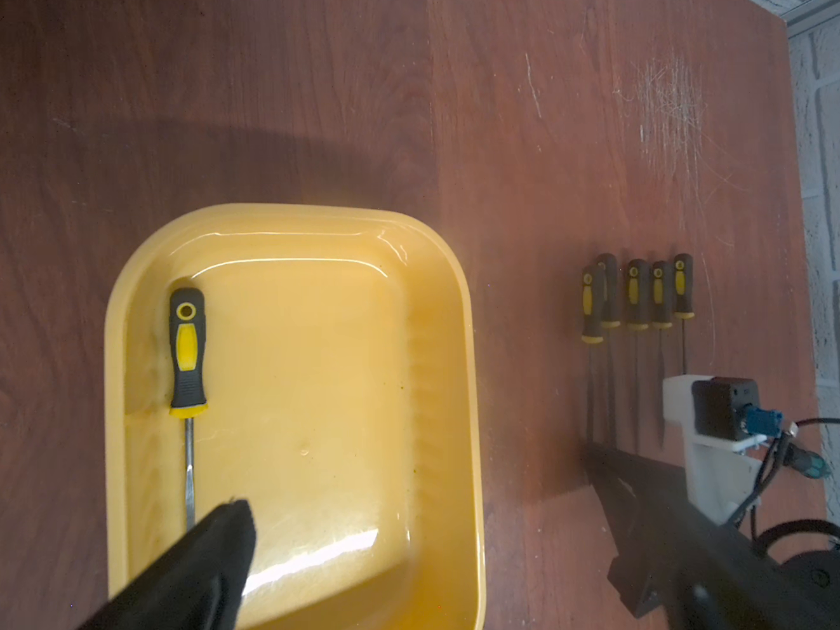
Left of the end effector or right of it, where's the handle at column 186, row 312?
left
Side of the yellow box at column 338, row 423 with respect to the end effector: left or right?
left
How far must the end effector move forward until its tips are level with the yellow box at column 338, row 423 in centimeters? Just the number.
13.6
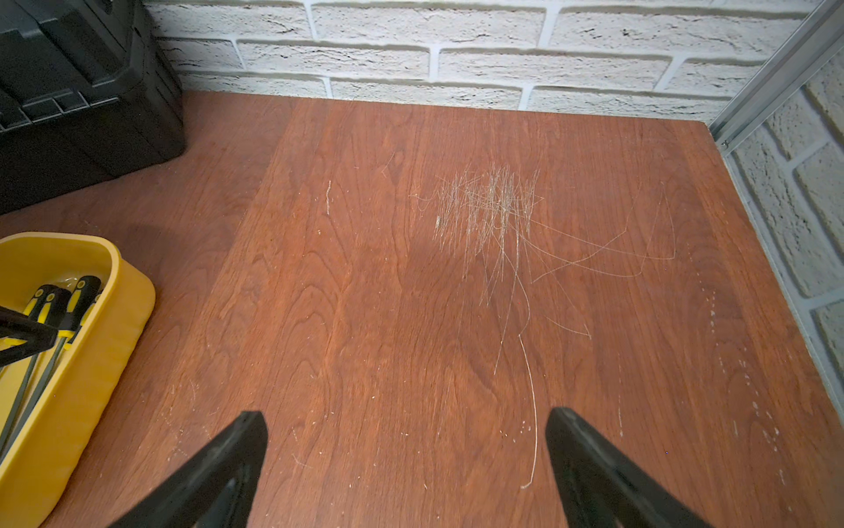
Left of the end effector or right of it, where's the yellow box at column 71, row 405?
left
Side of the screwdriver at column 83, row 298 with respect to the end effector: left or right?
left
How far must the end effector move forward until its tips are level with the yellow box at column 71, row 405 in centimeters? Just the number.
9.1
